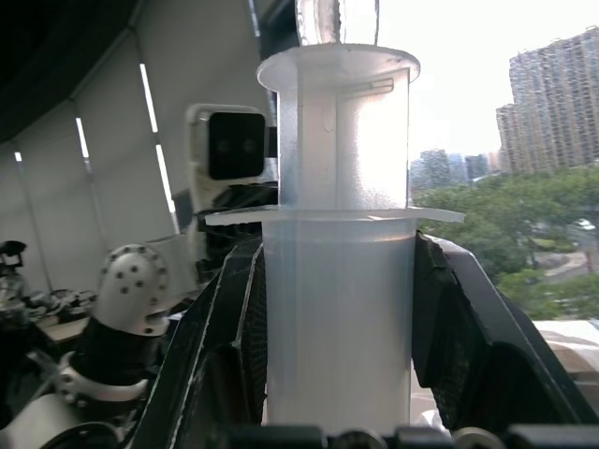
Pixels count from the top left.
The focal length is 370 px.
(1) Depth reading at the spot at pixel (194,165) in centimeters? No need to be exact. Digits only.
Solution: 22
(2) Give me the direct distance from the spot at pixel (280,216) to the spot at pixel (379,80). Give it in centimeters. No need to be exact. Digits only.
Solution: 4
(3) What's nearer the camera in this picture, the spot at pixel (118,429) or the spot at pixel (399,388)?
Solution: spot at pixel (399,388)
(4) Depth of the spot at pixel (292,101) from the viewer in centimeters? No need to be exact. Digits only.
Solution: 8
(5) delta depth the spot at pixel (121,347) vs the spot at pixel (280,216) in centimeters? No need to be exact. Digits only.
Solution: 19
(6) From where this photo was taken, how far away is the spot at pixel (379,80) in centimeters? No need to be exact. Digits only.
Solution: 8
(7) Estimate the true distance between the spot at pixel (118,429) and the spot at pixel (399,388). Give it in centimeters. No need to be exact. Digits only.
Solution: 26
